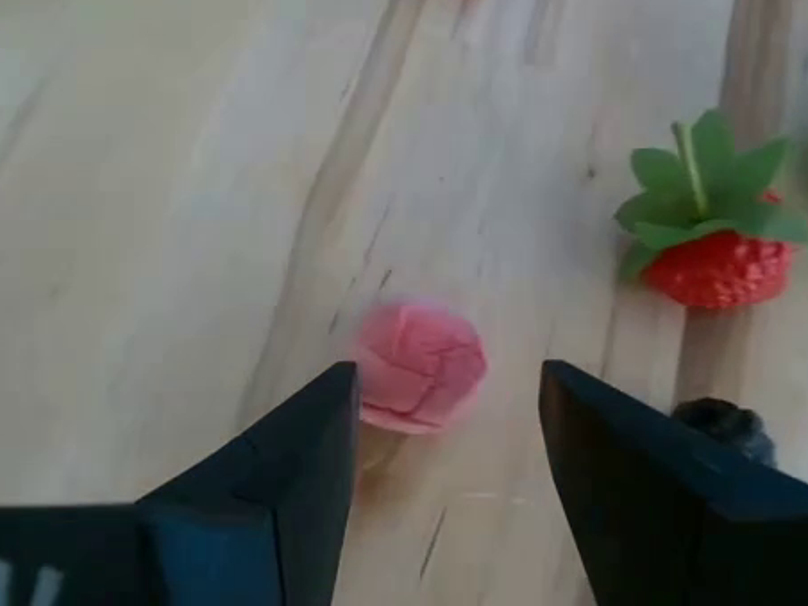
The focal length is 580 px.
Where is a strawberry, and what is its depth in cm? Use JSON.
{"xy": [715, 229], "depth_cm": 12.4}
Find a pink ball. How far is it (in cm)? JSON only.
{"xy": [417, 353], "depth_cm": 11.8}
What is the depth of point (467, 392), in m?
0.119
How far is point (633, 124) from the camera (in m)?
0.155
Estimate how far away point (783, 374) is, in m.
0.137
